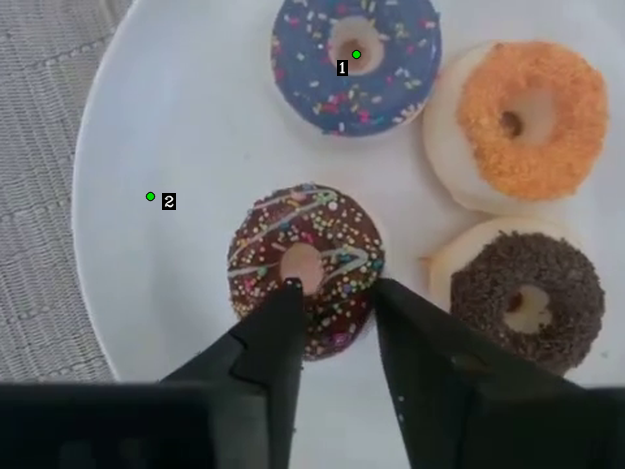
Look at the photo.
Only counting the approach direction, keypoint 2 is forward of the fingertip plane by 2.9 cm.
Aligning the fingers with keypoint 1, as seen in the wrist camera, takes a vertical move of 6.2 cm up.
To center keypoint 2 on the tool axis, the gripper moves 5.8 cm left and 2.2 cm up.
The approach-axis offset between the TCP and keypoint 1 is 2.9 cm.
